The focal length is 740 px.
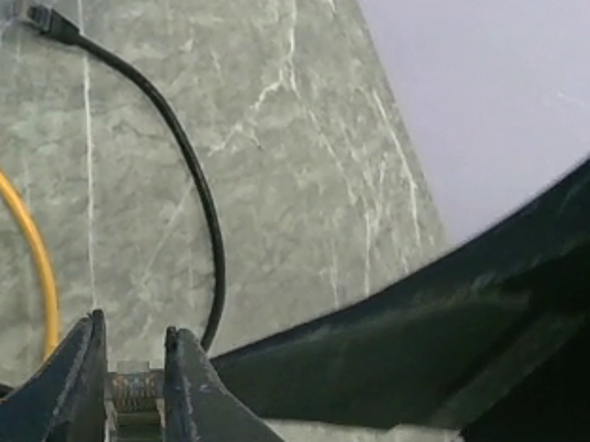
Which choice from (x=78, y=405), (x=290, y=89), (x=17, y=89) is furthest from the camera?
(x=290, y=89)

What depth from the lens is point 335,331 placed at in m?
0.160

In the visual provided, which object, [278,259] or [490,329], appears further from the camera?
[278,259]

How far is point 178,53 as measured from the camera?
1.625 ft

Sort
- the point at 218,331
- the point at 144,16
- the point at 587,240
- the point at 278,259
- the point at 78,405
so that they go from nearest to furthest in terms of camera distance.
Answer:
the point at 78,405 → the point at 587,240 → the point at 218,331 → the point at 144,16 → the point at 278,259

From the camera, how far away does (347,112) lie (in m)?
0.664

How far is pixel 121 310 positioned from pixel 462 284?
26.0 centimetres

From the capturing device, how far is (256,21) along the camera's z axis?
0.589 meters

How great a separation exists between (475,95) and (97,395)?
26.57 inches

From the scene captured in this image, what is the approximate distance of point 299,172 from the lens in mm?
573

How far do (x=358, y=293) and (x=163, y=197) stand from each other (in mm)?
208

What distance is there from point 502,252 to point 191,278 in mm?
296

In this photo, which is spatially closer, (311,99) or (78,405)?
(78,405)

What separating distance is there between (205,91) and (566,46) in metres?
0.355

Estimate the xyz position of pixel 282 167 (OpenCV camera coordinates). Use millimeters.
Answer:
(-11, -39, 555)

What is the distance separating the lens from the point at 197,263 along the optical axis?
1.460 feet

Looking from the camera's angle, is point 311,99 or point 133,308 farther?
point 311,99

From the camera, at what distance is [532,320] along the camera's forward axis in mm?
167

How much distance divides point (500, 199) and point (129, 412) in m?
0.648

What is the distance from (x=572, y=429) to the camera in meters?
0.172

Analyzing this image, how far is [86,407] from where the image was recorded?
9.9 cm

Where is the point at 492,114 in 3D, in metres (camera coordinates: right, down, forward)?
(0.181, -0.099, 0.736)

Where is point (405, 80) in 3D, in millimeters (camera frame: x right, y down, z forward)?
(107, -140, 773)
